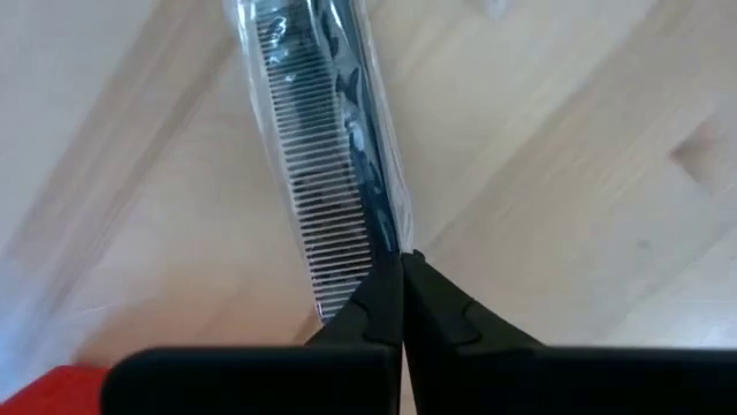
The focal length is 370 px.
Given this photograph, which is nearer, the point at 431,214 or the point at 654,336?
the point at 431,214

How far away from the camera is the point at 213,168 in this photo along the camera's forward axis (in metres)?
0.126

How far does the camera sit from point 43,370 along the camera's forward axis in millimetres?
148

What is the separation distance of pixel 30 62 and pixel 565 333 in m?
0.218

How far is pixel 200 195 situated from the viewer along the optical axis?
12.9 cm

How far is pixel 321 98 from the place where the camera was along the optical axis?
11.6 cm

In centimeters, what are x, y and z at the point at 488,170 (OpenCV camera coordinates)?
(4.3, -1.3, 13.3)

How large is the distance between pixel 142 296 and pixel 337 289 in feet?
0.246

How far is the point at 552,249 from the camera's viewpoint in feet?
0.481

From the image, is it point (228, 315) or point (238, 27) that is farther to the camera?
point (228, 315)

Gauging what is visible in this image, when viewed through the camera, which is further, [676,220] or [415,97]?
[676,220]

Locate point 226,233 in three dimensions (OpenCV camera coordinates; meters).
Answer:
(-0.050, 0.010, 0.134)

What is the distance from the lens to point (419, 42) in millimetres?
117

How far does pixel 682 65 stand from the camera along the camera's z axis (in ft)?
0.412

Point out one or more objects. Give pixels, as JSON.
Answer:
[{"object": "clear wrapper", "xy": [326, 150]}]

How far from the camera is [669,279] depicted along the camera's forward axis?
0.513 feet

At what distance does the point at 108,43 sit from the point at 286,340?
12.0 centimetres

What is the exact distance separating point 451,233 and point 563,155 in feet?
0.159
